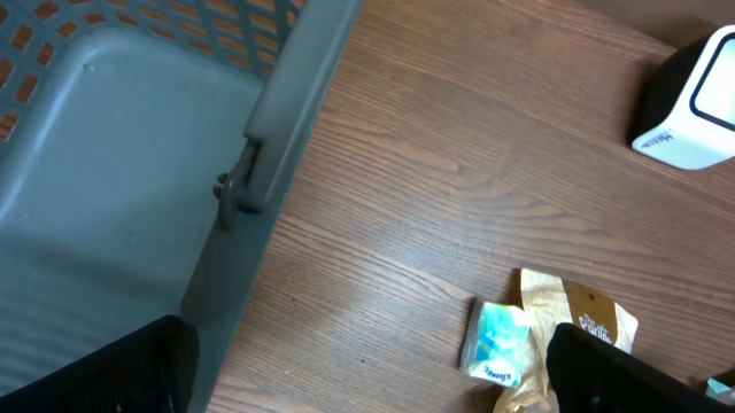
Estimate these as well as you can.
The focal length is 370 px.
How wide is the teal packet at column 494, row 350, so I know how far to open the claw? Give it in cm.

5.6

